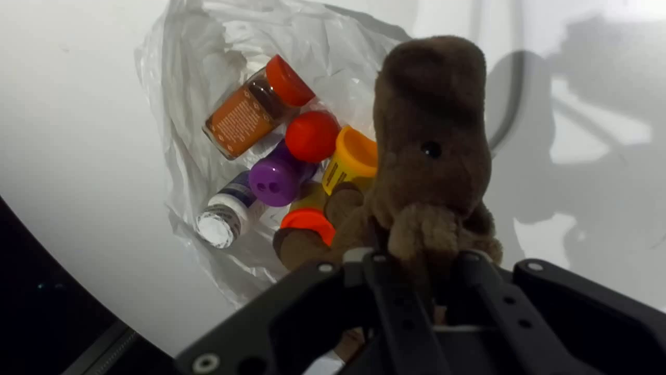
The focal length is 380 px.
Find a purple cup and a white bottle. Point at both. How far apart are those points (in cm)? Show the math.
Purple cup: at (278, 173), depth ≈ 31.6 cm
White bottle: at (234, 211), depth ≈ 34.3 cm
Offset across the image ≈ 5.4 cm
Depth offset = 34.3 - 31.6 = 2.7 cm
Distance = sqrt(offset across the image^2 + depth offset^2) = sqrt(5.4^2 + 2.7^2) = 6.0 cm
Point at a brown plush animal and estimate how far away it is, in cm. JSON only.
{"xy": [422, 201], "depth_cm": 13.4}
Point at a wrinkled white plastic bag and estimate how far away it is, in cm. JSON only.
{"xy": [214, 39], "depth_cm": 30.2}
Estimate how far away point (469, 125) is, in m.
0.13
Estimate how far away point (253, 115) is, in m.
0.31
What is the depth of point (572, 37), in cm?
24.4
